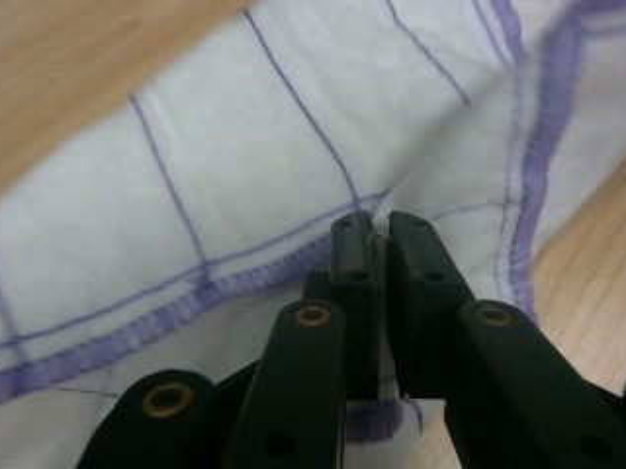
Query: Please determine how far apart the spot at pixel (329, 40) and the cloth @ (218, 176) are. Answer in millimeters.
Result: 70 mm or so.
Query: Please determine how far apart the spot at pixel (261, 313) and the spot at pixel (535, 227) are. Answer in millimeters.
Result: 77 mm or so.
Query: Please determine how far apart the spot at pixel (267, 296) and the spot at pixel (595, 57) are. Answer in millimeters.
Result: 129 mm or so.
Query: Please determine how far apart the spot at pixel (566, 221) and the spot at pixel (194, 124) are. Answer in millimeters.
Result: 125 mm or so.
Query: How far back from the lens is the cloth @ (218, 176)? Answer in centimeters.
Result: That's 13.0 cm.
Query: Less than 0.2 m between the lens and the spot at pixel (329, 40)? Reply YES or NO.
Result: YES.
